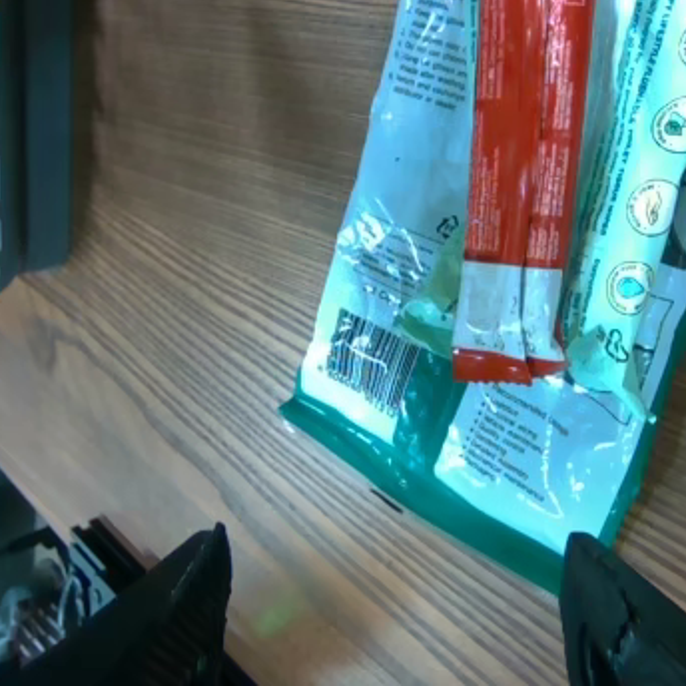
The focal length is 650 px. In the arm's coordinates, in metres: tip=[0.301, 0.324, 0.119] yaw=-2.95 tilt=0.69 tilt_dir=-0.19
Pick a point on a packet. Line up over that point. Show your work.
Packet: at (509, 459)
Spot straight below the gripper: (618, 405)
Gap right in the image: about -0.042 m
Gap up in the image: about -0.033 m
Image right, in the arm's axes = (cos(yaw), sin(yaw)) = (cos(-2.95), sin(-2.95)) = (-0.982, -0.190)
Image up, in the arm's axes = (-sin(yaw), cos(yaw)) = (0.190, -0.982)
Move = gap right * image right + gap up * image up = -0.042 * (-0.982, -0.190) + (-0.033) * (0.190, -0.982) = (0.035, 0.040) m
Goal = tip + move = (0.301, 0.324) + (0.035, 0.040) = (0.336, 0.364) m
Length of the move = sqrt(0.035^2 + 0.040^2) = 0.053 m
Lined up before moving (within 0.02 m)? 0.053 >= 0.02, so no
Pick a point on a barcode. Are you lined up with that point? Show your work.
Barcode: at (371, 355)
Spot straight below the gripper: (618, 405)
Gap right in the image: about -0.097 m
Gap up in the image: about -0.005 m (as if seen from straight overhead; perspective puts the point's pixel above the landing spot)
Image right, in the arm's axes = (cos(yaw), sin(yaw)) = (cos(-2.95), sin(-2.95)) = (-0.982, -0.190)
Image up, in the arm's axes = (-sin(yaw), cos(yaw)) = (0.190, -0.982)
Move = gap right * image right + gap up * image up = -0.097 * (-0.982, -0.190) + (-0.005) * (0.190, -0.982) = (0.094, 0.023) m
Goal = tip + move = (0.301, 0.324) + (0.094, 0.023) = (0.395, 0.347) m
Length of the move = sqrt(0.094^2 + 0.023^2) = 0.097 m
Lined up (within 0.02 m)? 0.097 >= 0.02, so no
